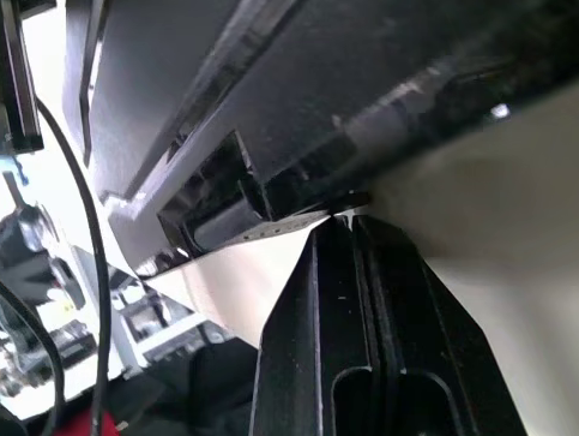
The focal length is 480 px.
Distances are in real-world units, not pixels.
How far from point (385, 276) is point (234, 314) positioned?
12.7cm

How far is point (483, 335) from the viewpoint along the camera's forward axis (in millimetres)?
66

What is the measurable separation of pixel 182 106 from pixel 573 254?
0.06 m

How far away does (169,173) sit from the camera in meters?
0.09

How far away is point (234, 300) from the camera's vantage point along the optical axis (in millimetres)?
185

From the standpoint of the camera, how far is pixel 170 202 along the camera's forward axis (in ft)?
0.30

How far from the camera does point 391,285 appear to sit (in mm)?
71

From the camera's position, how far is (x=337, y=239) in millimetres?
81

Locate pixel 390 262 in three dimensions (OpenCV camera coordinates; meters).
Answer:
(0.016, 0.007, 0.076)

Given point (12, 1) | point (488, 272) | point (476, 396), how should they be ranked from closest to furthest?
point (476, 396) → point (488, 272) → point (12, 1)

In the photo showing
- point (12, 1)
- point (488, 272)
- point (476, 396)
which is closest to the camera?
point (476, 396)

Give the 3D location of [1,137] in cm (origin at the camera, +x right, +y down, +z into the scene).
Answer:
(-7.4, -2.1, 11.9)

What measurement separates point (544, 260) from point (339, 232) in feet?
0.11

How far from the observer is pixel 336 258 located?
0.08 metres

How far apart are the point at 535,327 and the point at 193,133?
2.51 inches

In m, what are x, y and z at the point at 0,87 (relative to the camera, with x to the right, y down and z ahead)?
(-0.073, -0.033, 0.116)

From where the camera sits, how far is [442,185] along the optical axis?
0.08 metres

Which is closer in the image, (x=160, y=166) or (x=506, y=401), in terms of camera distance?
(x=506, y=401)

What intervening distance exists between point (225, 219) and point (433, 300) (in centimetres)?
3.4

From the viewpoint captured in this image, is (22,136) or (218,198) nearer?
(218,198)

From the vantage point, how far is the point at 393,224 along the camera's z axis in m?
0.09

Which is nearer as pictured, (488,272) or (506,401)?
(506,401)

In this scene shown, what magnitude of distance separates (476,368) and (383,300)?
0.01 meters
